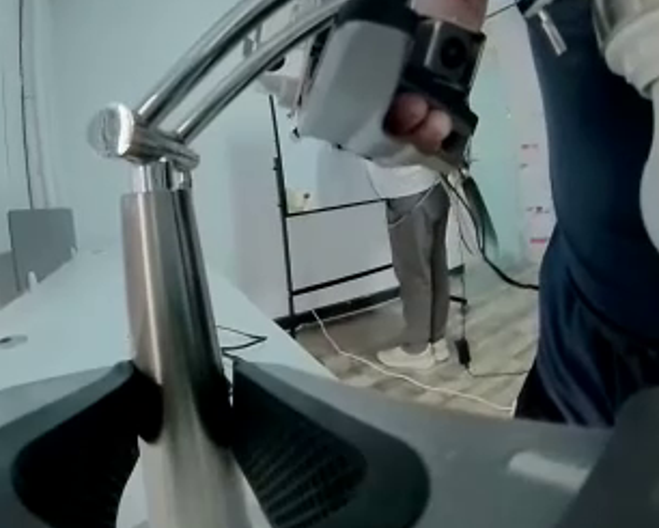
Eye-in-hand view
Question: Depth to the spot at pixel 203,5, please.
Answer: 151.2 cm

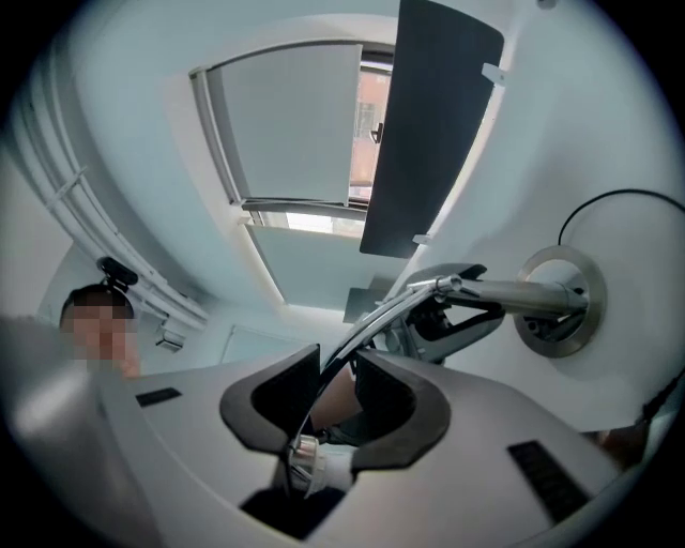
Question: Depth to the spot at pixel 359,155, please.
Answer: 86.5 cm

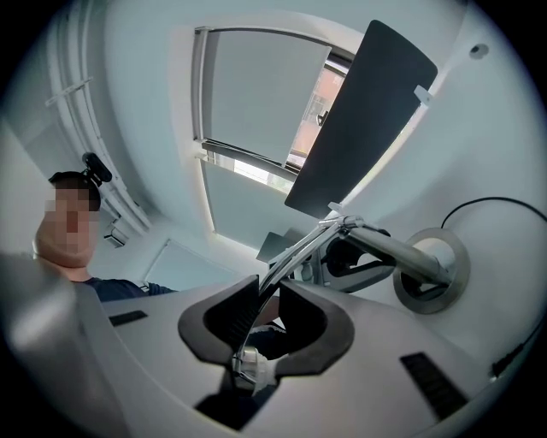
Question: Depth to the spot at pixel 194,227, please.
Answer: 162.7 cm

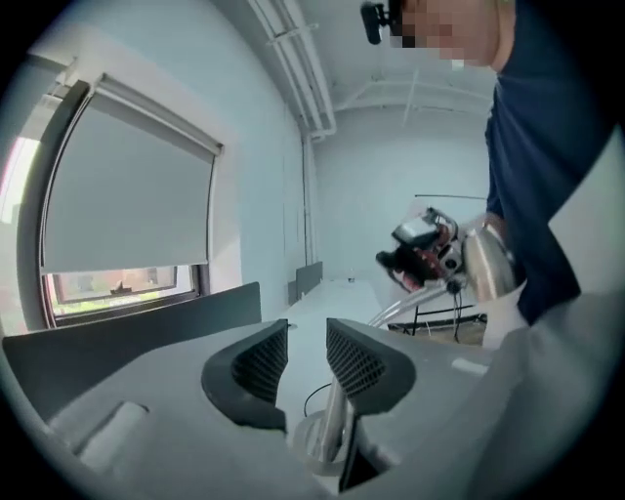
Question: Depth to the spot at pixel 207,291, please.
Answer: 68.2 cm

